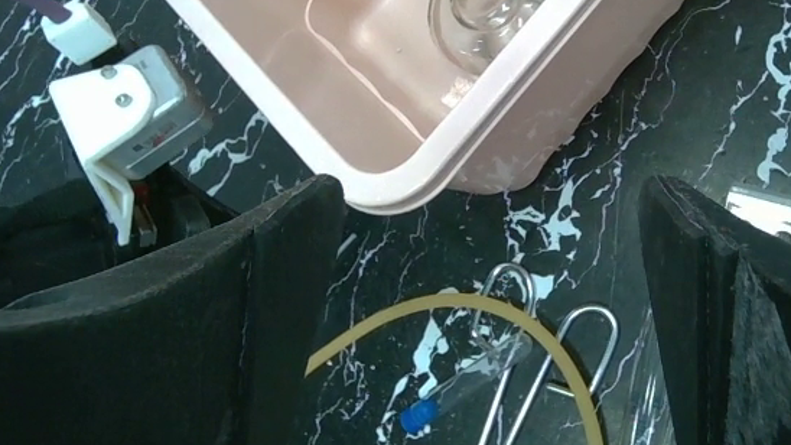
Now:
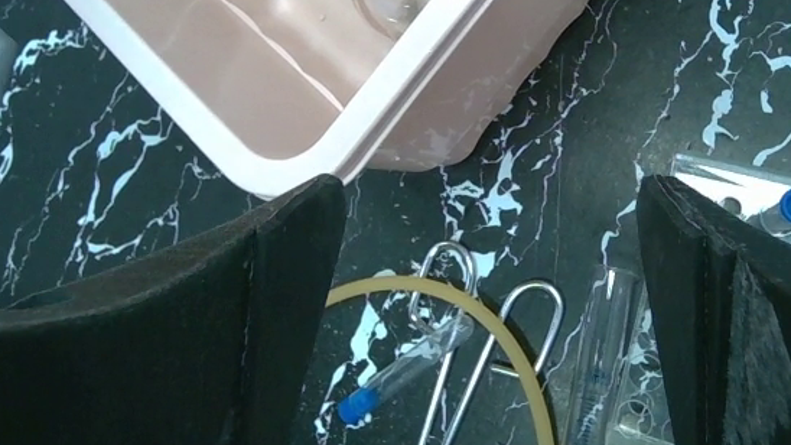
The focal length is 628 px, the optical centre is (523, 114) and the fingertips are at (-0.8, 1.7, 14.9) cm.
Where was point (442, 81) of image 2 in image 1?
[517, 111]
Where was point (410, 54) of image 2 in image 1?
[495, 83]
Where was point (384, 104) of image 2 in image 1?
[468, 129]
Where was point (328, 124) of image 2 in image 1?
[416, 146]
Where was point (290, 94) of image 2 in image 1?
[370, 117]
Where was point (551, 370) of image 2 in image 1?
[605, 392]
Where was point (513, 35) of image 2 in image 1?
[580, 70]
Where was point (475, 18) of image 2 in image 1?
[554, 52]
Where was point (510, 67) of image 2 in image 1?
[573, 100]
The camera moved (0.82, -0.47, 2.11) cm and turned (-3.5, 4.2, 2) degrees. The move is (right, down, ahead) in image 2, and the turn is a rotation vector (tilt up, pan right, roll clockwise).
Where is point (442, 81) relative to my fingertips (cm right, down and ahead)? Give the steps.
Same point in image 1: (517, 111)
Lens distortion: small
Without the rotation = (517, 111) rotated by (3.5, -4.2, -2) degrees = (470, 74)
Disparity in x = 470 - 442 = 28 px
Pixels from centre = 470 - 523 = -53 px
Depth = (focal length * move right - pixels from centre * move ahead) / disparity = (628 * 0.82 - (-53) * 2.11) / 28 = (514.96 - (-111.83)) / 28 = 626.79 / 28 = 22.4 cm
Right of the camera = (x - centre x) * depth / focal length = (442 - 523) * 22.4 / 628 = -2.9 cm
Down from the camera = (y - centre y) * depth / focal length = (81 - 114) * 22.4 / 628 = -1.2 cm
From the fingertips = (right, down, depth) - fingertips = (-2.9, -1.2, 22.4) - (-0.8, 1.7, 14.9) = (-2.1, -2.9, 7.5) cm
Between the fingers? no
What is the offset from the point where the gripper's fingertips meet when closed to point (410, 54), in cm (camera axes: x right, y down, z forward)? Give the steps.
Same point in image 1: (495, 83)
Lens distortion: small
Without the rotation = (495, 83) rotated by (3.5, -4.2, -2) degrees = (447, 46)
Disparity in x = 447 - 410 = 37 px
Pixels from centre = 447 - 523 = -76 px
Depth = (focal length * move right - pixels from centre * move ahead) / disparity = (628 * 0.82 - (-76) * 2.11) / 37 = (514.96 - (-160.36)) / 37 = 675.32 / 37 = 18.3 cm
Right of the camera = (x - centre x) * depth / focal length = (410 - 523) * 18.3 / 628 = -3.3 cm
Down from the camera = (y - centre y) * depth / focal length = (54 - 114) * 18.3 / 628 = -1.7 cm
From the fingertips = (right, down, depth) - fingertips = (-3.3, -1.7, 18.3) - (-0.8, 1.7, 14.9) = (-2.5, -3.4, 3.4) cm
Between the fingers? no
